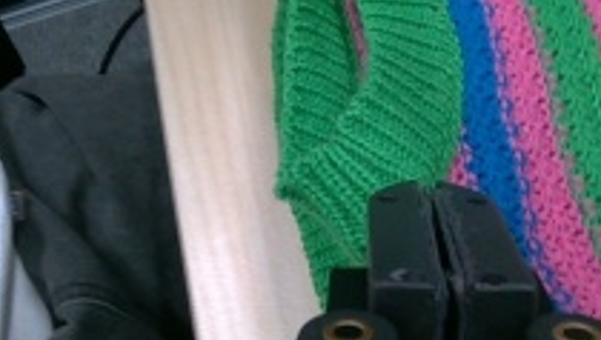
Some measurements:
Q: Quick one: depth of pixel (513, 295), in centimetres?
A: 7.0cm
Q: Okay, pixel (221, 124) versus pixel (507, 141): which one's closer to the camera?
A: Pixel (507, 141)
Q: Depth of pixel (316, 32) from the viewer, in centimetres?
A: 15.9cm
